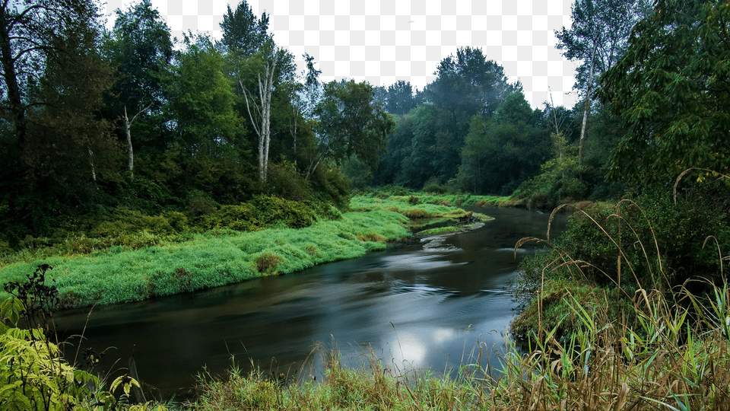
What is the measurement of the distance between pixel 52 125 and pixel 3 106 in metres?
1.53

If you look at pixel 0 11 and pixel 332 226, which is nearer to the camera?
pixel 0 11

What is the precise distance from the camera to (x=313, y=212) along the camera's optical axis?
2211 cm

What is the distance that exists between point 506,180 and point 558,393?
5162cm

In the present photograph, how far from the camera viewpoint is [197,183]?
2111cm

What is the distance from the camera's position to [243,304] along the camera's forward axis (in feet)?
33.9

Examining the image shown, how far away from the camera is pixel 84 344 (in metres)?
7.68

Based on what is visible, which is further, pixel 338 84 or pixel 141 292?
pixel 338 84

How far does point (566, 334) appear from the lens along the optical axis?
688 centimetres

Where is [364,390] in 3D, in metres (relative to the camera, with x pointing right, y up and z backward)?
(0.00, -2.06, -4.45)

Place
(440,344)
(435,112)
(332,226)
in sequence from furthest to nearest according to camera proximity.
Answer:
(435,112) → (332,226) → (440,344)

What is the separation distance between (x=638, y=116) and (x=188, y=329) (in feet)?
35.7

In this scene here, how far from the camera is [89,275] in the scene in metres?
10.7

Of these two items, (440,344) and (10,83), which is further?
(10,83)

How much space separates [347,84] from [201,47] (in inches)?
392

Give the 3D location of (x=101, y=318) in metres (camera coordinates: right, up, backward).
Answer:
(-6.14, -2.63, -9.30)

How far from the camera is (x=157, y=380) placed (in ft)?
20.5

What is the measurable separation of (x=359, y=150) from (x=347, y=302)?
65.9 ft

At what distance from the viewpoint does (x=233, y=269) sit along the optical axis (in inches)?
508

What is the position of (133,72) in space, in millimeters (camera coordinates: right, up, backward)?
(-12605, 7224, -21703)

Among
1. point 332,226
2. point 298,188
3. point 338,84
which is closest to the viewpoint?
point 332,226

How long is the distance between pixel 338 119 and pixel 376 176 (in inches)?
1744

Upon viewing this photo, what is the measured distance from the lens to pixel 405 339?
25.3 feet
